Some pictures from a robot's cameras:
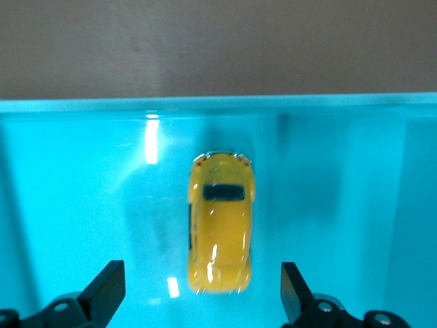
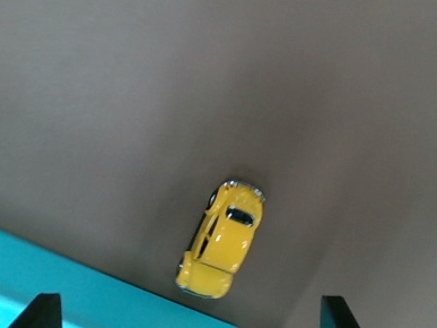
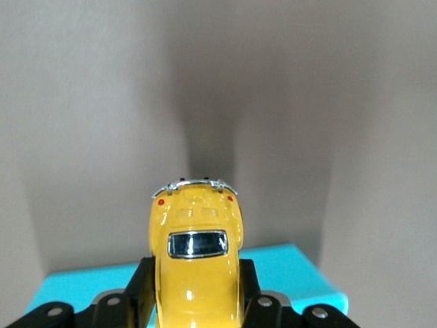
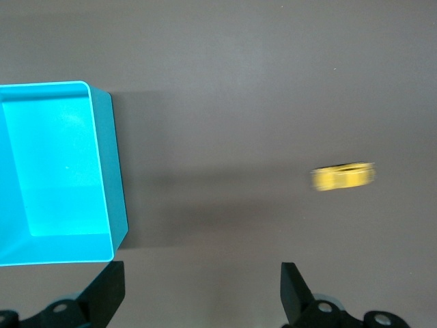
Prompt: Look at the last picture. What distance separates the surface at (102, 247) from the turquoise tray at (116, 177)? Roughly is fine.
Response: 14 centimetres

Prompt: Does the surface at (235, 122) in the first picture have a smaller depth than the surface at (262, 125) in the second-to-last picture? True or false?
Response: True

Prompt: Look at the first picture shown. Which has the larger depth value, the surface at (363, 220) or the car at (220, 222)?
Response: The surface at (363, 220)

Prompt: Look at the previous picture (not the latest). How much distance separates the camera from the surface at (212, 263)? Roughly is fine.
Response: 13 centimetres

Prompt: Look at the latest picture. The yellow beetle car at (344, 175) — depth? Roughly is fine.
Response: 54 centimetres

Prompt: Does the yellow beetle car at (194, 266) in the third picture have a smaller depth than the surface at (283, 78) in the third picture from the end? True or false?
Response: True

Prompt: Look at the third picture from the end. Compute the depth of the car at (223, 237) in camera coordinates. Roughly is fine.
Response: 37 centimetres

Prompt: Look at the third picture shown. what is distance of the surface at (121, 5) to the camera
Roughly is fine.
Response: 26 centimetres

